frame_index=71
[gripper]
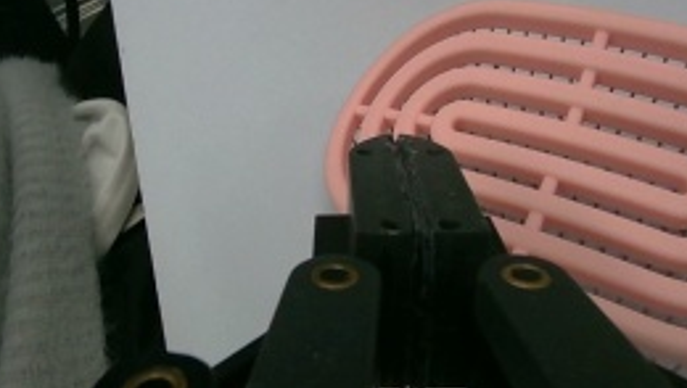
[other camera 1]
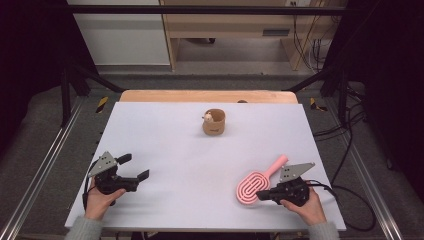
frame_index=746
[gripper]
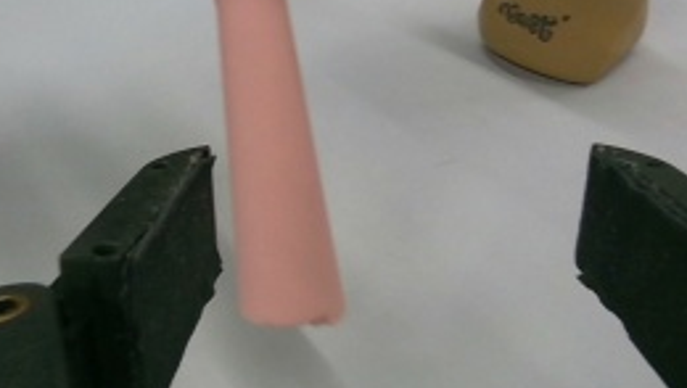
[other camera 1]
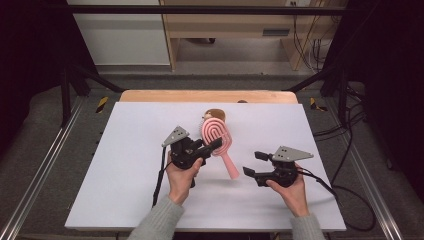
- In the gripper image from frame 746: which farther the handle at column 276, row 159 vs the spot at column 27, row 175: The spot at column 27, row 175
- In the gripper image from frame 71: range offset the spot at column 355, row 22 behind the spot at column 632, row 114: 10 cm
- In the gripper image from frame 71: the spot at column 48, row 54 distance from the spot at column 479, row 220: 57 cm
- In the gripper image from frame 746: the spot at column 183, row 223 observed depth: 8 cm
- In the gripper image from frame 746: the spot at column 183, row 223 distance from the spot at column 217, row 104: 24 cm
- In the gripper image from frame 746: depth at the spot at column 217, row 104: 31 cm
